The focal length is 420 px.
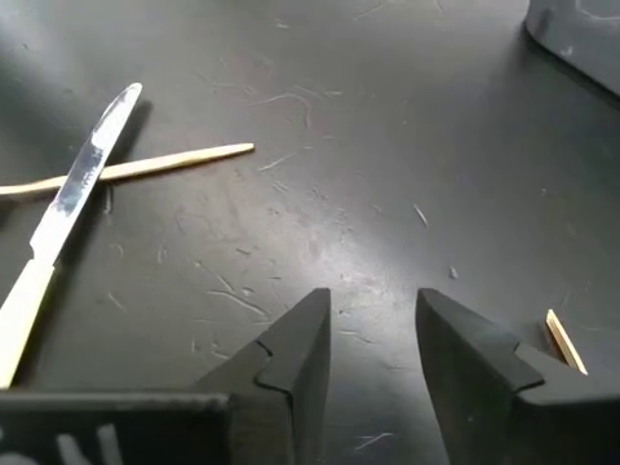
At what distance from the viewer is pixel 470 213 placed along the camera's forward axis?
0.660 feet

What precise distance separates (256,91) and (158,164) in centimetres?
6.9

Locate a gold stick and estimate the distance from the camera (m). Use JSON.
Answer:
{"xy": [559, 339], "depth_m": 0.173}

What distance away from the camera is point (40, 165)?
23.9cm

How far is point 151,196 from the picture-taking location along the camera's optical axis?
0.224m

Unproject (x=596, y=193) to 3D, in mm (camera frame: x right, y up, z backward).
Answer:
(142, 20, -198)

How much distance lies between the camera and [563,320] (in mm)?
178

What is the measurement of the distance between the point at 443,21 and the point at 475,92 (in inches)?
2.19

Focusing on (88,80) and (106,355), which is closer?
(106,355)

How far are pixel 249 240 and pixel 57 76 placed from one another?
167mm

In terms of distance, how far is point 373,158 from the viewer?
0.218 meters

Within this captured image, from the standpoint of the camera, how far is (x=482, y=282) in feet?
0.617

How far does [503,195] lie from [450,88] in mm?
70

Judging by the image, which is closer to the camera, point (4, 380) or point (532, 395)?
point (532, 395)

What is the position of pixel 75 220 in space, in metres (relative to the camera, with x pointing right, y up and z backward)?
(-0.118, 0.006, -0.219)

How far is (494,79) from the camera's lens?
9.01 inches

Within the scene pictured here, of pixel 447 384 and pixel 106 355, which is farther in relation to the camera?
pixel 106 355

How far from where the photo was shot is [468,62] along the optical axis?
235mm
